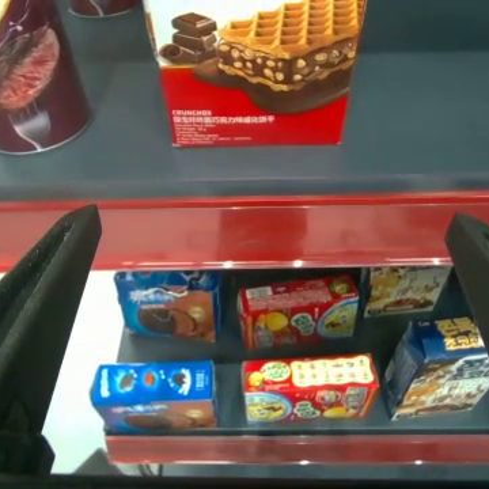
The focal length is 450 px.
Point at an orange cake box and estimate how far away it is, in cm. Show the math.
Location: (323, 386)
Opposite edges: (244, 392), (377, 385)
Apparent size = √((377 - 244)² + (392 - 385)²) = 133 px
True size ≈ 14.9 cm
Distance from the camera = focal length × true size / apparent size = 450 × 14.9 / 133 = 50.4 cm
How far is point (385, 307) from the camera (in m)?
0.63
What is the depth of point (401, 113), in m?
0.27
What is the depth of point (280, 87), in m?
0.23
